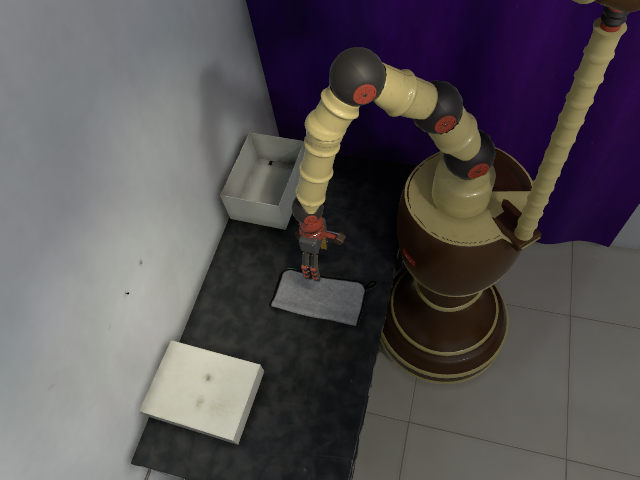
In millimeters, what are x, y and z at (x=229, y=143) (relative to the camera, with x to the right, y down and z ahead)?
(-313, -334, 1847)

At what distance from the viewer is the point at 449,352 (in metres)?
2.08

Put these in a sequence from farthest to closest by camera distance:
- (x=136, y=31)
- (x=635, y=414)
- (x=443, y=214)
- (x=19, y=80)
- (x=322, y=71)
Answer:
(x=635, y=414) → (x=322, y=71) → (x=443, y=214) → (x=136, y=31) → (x=19, y=80)

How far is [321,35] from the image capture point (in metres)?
1.83

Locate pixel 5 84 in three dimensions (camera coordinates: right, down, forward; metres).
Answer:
(-0.535, -0.264, 0.909)

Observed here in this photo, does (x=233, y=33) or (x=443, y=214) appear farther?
(x=233, y=33)

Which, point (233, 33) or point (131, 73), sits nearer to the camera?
point (131, 73)

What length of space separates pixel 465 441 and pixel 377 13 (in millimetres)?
1615

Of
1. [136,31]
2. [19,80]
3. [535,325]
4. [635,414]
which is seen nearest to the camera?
[19,80]

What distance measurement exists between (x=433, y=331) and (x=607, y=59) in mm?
1341

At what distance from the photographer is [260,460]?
1489mm

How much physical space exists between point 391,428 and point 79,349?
1.36 meters

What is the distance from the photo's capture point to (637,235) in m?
2.37

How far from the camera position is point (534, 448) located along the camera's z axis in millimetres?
2072

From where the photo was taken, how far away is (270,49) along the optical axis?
6.288 feet

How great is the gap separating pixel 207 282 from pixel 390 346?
0.84m

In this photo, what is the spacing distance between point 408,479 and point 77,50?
183.6 cm

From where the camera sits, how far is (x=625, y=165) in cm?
198.4

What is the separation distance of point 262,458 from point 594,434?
136.7cm

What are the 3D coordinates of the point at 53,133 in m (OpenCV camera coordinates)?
(-0.516, -0.206, 1.035)

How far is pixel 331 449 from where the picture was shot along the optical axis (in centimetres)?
148.4

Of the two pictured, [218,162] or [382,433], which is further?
[382,433]

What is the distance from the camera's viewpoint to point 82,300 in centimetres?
120.6
